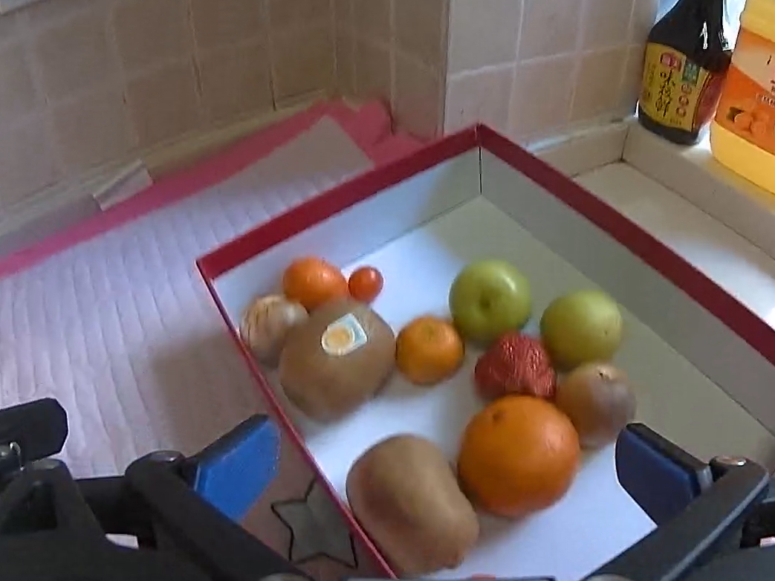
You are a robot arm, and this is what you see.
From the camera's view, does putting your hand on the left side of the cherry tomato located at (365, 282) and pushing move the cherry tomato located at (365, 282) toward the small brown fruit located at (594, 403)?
yes
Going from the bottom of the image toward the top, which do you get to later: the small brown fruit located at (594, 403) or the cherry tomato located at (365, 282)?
the cherry tomato
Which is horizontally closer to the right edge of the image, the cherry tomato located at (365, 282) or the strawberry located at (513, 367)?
the strawberry
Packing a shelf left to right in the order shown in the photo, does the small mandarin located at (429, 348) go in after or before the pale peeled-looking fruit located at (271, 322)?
after
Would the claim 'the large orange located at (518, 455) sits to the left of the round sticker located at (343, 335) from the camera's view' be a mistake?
yes
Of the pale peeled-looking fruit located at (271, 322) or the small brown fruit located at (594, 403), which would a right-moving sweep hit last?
the small brown fruit
